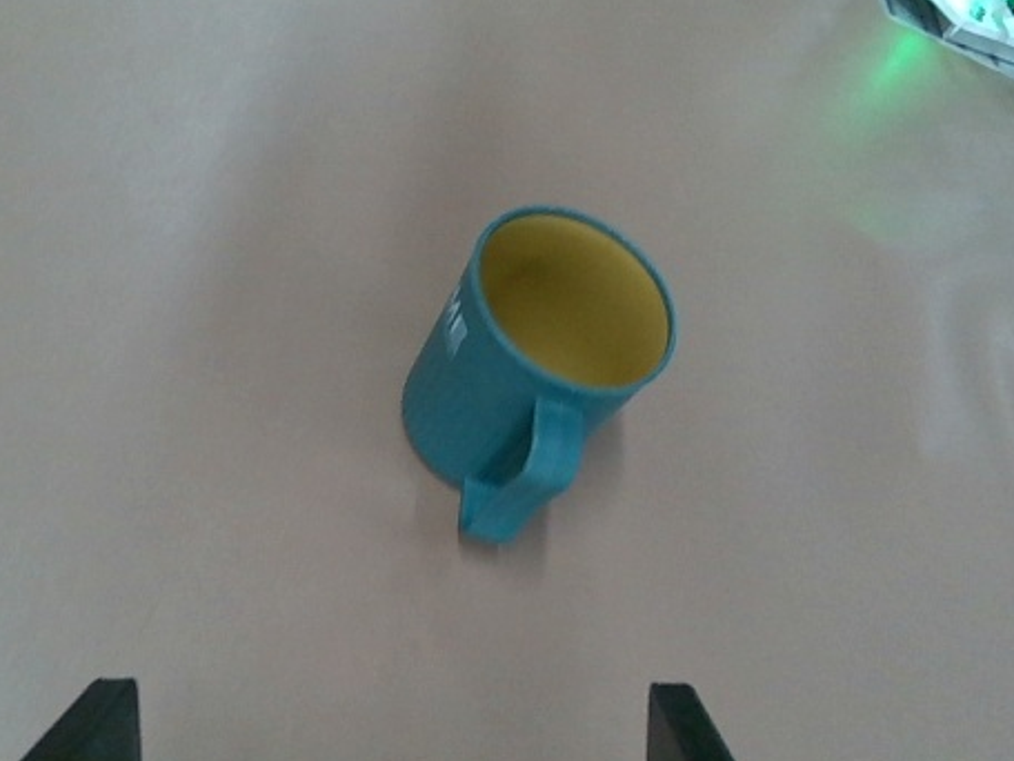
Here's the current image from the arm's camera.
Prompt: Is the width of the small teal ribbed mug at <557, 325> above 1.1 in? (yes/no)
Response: yes

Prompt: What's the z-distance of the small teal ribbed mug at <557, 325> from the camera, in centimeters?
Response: It's 34.4 cm away.

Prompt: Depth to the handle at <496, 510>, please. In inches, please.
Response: It's about 12.5 in away.

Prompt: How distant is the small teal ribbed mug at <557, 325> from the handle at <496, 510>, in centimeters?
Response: Estimated: 7.9 cm.

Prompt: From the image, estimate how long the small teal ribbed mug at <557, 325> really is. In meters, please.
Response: Roughly 0.116 m at its longest.

